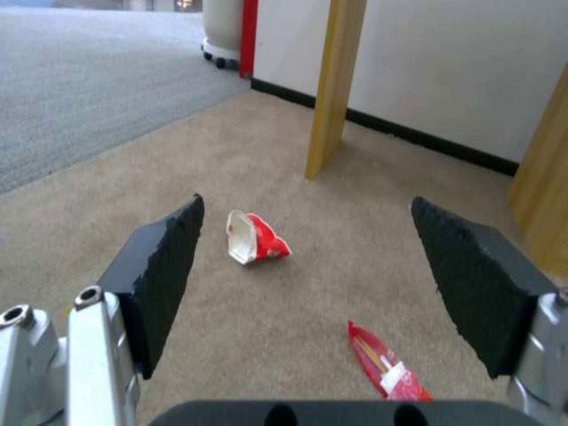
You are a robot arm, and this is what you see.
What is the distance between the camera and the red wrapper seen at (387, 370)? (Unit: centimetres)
44.8 centimetres.
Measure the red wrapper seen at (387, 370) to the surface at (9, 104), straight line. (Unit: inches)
53.3 inches.
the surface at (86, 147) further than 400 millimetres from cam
Yes.
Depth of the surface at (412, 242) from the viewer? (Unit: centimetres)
74.7 centimetres.
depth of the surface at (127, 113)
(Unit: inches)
43.2 inches.
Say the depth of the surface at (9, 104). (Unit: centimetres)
99.9 centimetres.
